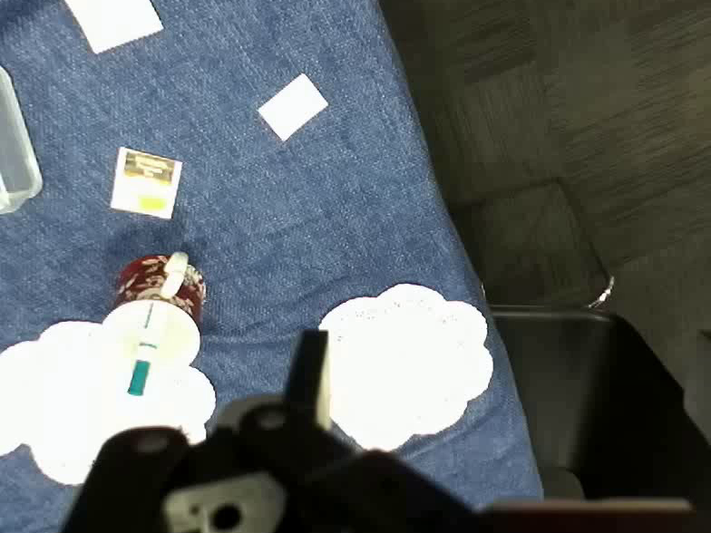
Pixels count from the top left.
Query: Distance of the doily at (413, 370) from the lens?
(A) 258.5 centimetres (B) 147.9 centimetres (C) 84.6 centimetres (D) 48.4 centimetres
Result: C
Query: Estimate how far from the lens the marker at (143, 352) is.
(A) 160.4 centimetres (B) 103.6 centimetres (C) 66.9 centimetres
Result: C
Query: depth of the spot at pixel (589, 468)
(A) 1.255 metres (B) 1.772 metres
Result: A
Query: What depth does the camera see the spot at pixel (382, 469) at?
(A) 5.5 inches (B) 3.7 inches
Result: B
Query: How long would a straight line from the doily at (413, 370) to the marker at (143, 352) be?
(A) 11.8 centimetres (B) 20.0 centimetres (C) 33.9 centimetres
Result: C
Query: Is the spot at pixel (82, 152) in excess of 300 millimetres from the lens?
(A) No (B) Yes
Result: B
